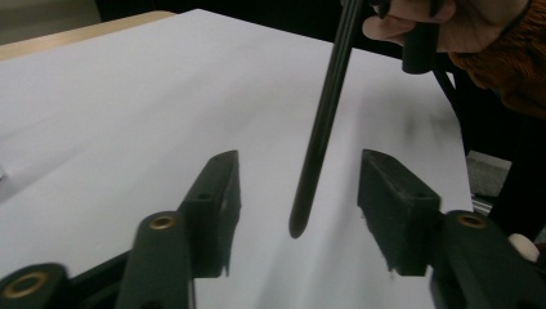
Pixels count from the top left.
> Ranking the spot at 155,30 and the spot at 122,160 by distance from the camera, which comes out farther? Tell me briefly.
That's the spot at 155,30.
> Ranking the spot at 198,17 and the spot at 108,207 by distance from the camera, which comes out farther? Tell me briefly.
That's the spot at 198,17.
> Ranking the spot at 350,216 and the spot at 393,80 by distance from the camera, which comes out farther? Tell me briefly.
That's the spot at 393,80.
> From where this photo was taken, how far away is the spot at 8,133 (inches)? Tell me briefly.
Maybe 8.8 inches.
